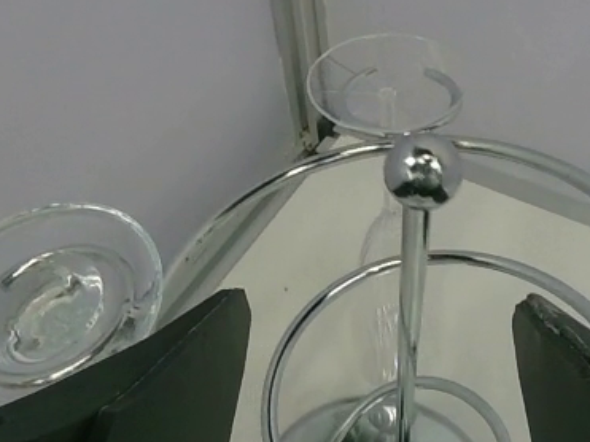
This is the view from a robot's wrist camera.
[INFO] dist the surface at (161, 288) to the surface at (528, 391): 10.2 centimeters
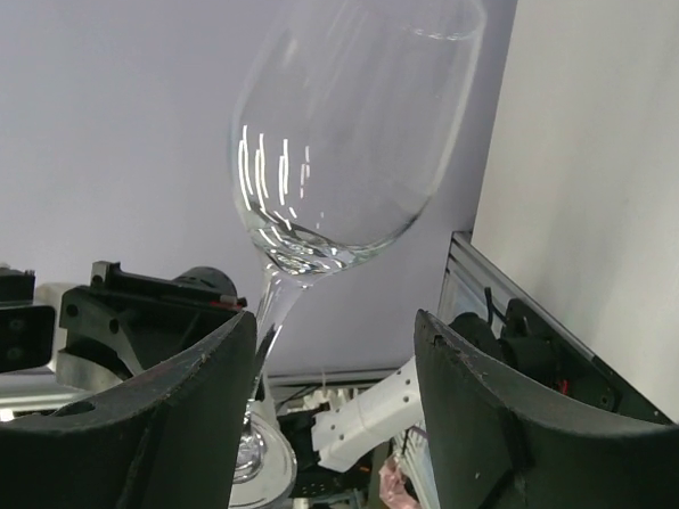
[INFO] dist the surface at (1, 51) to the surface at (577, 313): 76.1 centimeters
